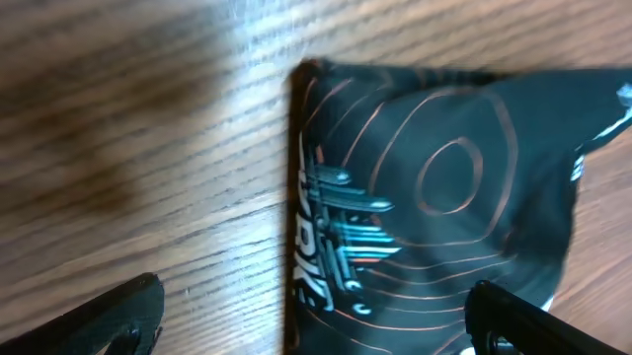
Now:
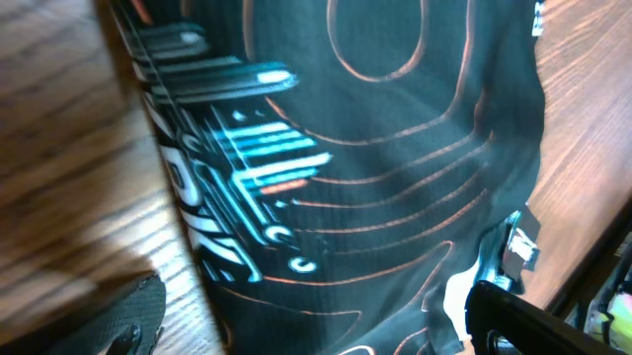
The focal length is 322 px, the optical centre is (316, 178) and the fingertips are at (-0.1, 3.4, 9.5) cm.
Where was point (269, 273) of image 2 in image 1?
[338, 308]
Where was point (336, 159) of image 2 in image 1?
[401, 251]
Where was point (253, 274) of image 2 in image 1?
[327, 305]
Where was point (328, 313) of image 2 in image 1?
[368, 345]
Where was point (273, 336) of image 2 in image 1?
[325, 349]
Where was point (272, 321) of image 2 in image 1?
[328, 340]
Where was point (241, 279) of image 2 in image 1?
[319, 306]
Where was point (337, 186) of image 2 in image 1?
[398, 267]
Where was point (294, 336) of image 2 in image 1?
[339, 354]
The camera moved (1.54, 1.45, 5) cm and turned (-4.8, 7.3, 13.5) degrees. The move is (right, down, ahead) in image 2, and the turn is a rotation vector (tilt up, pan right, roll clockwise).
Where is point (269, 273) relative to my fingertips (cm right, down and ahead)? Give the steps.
In image 1: (338, 308)
Lens distortion: small
Without the rotation = (338, 308) rotated by (4.8, -7.3, -13.5) degrees = (323, 273)
Disparity in x = 323 - 269 = 54 px
Pixels from centre = 323 - 316 = 7 px
Depth = (focal length * move right - pixels from centre * move ahead) / disparity = (322 * 1.54 - 7 * 5) / 54 = (495.88 - 35) / 54 = 460.88 / 54 = 8.5 cm
Right of the camera = (x - centre x) * depth / focal length = (269 - 316) * 8.5 / 322 = -1.2 cm
Down from the camera = (y - centre y) * depth / focal length = (273 - 178) * 8.5 / 322 = 2.5 cm
From the fingertips = (right, down, depth) - fingertips = (-1.2, 2.5, 8.5) - (-0.1, 3.4, 9.5) = (-1.1, -0.9, -1.0) cm
If I closed now, would that point be between the fingertips? maybe
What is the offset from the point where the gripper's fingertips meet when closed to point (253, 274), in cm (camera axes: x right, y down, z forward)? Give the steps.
In image 1: (327, 305)
Lens distortion: small
Without the rotation = (327, 305) rotated by (4.8, -7.3, -13.5) degrees = (312, 274)
Disparity in x = 312 - 253 = 59 px
Pixels from centre = 312 - 316 = -4 px
Depth = (focal length * move right - pixels from centre * move ahead) / disparity = (322 * 1.54 - (-4) * 5) / 59 = (495.88 - (-20)) / 59 = 515.88 / 59 = 8.7 cm
Right of the camera = (x - centre x) * depth / focal length = (253 - 316) * 8.7 / 322 = -1.7 cm
Down from the camera = (y - centre y) * depth / focal length = (274 - 178) * 8.7 / 322 = 2.6 cm
From the fingertips = (right, down, depth) - fingertips = (-1.7, 2.6, 8.7) - (-0.1, 3.4, 9.5) = (-1.6, -0.8, -0.8) cm
If I closed now, would that point be between the fingertips? yes
